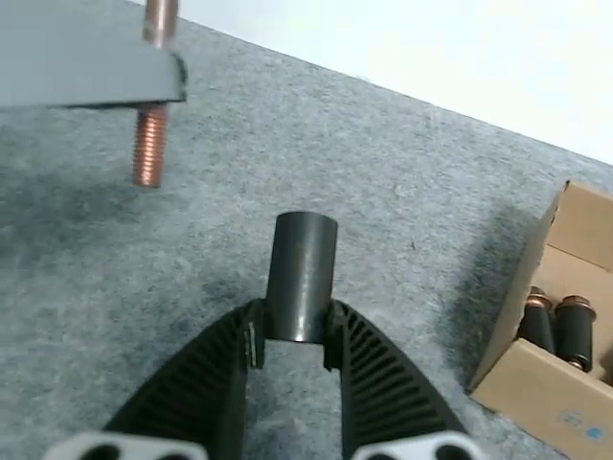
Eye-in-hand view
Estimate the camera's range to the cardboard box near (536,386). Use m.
0.181 metres

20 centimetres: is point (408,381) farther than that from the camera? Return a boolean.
false

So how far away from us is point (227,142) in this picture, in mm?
343 millimetres

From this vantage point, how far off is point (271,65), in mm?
458 millimetres

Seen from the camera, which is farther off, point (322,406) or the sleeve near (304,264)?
point (322,406)

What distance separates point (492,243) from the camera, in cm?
29.4 centimetres

